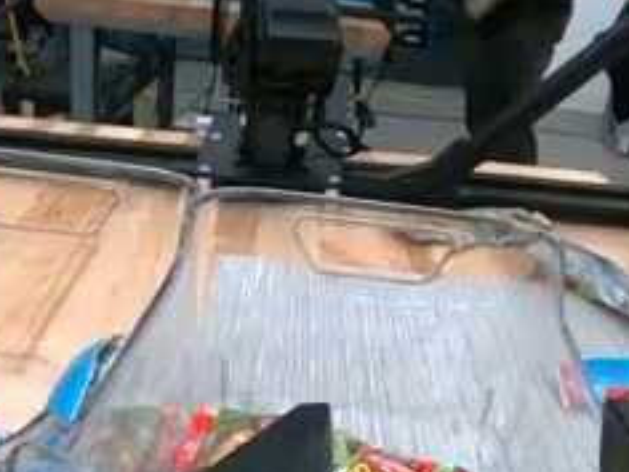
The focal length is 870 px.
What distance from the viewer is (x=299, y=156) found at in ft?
2.46

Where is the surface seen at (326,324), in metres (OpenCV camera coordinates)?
(0.009, 0.054, 0.527)

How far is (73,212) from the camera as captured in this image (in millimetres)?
697

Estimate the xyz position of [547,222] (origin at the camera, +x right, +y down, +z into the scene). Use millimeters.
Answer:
(206, -11, 747)

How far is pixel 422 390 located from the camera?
46.1 centimetres

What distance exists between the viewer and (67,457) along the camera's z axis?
35.0 centimetres

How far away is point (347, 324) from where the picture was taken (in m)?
0.53

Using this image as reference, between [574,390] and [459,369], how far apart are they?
6.5 cm

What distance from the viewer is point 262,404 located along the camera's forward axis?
432mm

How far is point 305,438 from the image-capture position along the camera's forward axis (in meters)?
0.09

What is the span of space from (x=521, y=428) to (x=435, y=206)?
36.7 centimetres

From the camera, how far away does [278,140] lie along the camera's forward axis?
0.73 metres

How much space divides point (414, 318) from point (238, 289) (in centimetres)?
11.5

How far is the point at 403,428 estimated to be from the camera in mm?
424

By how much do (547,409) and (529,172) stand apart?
1.306 feet

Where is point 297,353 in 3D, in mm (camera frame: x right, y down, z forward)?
(-9, 67, 491)

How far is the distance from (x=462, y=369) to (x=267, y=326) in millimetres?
118

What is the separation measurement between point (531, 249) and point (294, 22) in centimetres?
25.5
